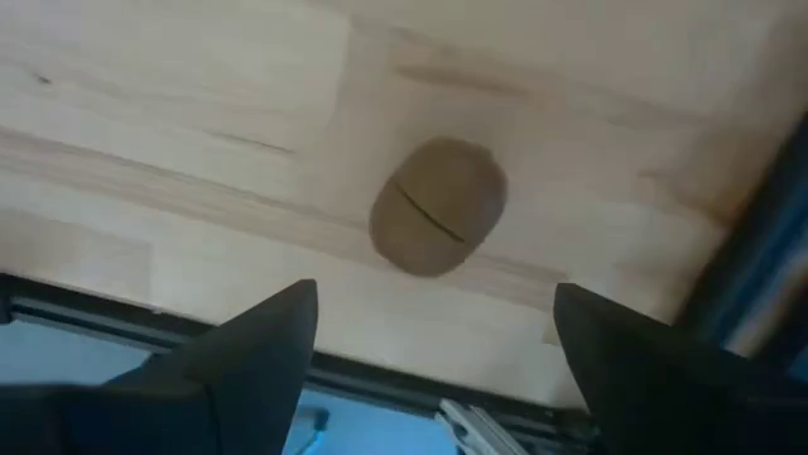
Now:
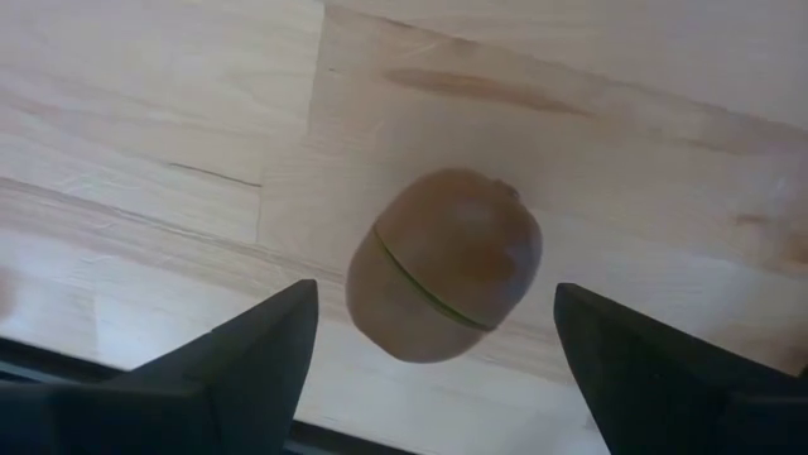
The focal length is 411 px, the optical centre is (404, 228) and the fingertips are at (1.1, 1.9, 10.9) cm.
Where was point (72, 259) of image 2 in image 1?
[131, 215]
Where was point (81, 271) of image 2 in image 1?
[138, 225]
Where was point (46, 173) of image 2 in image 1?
[112, 142]
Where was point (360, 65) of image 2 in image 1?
[377, 62]
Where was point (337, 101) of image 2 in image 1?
[359, 89]
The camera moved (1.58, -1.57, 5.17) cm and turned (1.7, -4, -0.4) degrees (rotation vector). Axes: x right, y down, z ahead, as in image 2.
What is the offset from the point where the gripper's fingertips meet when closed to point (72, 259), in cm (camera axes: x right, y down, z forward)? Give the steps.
In image 1: (131, 215)
Lens distortion: small
Corrected for the turn = (131, 215) rotated by (-1.7, 4, 0.4) degrees = (171, 226)
Parallax in x = 171 - 72 = 99 px
Pixels from centre = 171 - 404 = -233 px
Depth = (focal length · move right - pixels from centre · move ahead) / parallax = (411 · 1.58 - (-233) · 5.17) / 99 = (649.38 - (-1204.61)) / 99 = 1853.99 / 99 = 18.7 cm
Right of the camera ≈ -15.3 cm
Down from the camera ≈ 1.4 cm
From the fingertips = (right, down, depth) - fingertips = (-15.3, 1.4, 18.7) - (1.1, 1.9, 10.9) = (-16.4, -0.5, 7.8) cm
Between the fingers? no
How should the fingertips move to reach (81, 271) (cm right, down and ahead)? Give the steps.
In image 1: (138, 225)
Lens distortion: small
Corrected for the turn = (138, 225) rotated by (-1.7, 4, 0.4) degrees = (177, 235)
Parallax in x = 177 - 81 = 96 px
Pixels from centre = 177 - 404 = -227 px
Depth = (focal length · move right - pixels from centre · move ahead) / parallax = (411 · 1.58 - (-227) · 5.17) / 96 = (649.38 - (-1173.59)) / 96 = 1822.97 / 96 = 19.0 cm
Right of the camera ≈ -15.2 cm
Down from the camera ≈ 2.0 cm
From the fingertips = (right, down, depth) - fingertips = (-15.2, 2.0, 19.0) - (1.1, 1.9, 10.9) = (-16.3, 0.1, 8.1) cm
Between the fingers? no
